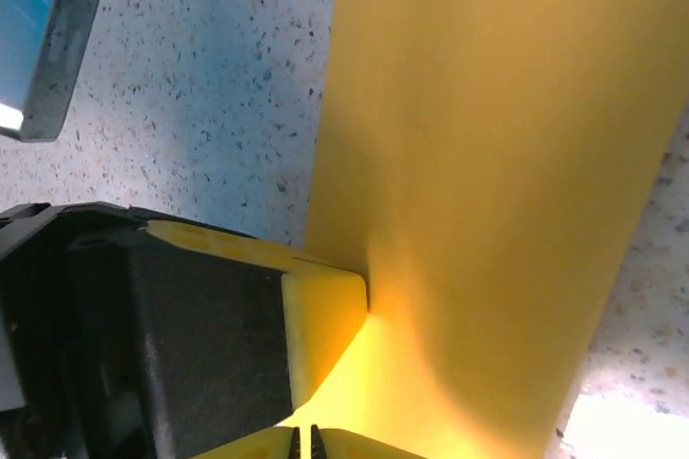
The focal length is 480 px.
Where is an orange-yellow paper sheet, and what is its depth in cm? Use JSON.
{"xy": [502, 108], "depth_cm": 10.6}
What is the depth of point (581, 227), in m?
0.101
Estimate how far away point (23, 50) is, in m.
0.084
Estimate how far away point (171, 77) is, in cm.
18.3
